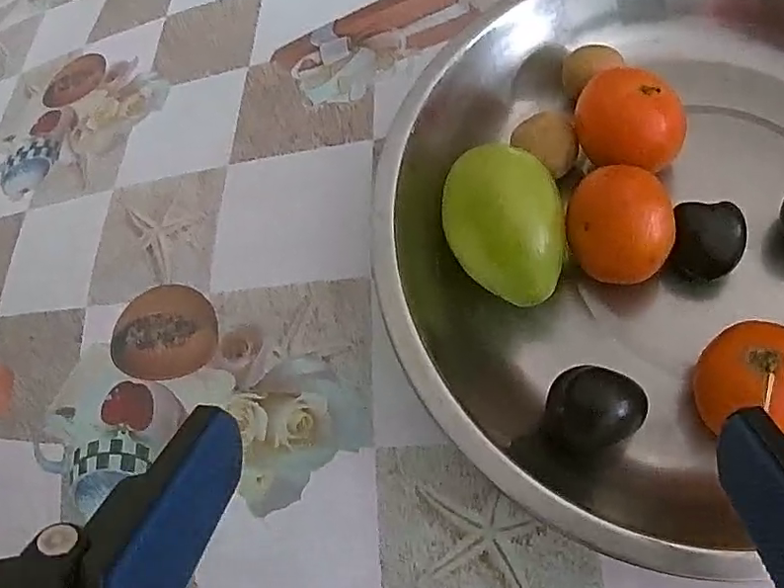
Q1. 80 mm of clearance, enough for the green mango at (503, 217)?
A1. yep

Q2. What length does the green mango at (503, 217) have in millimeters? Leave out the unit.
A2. 53

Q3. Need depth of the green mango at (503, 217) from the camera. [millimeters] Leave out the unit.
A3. 180

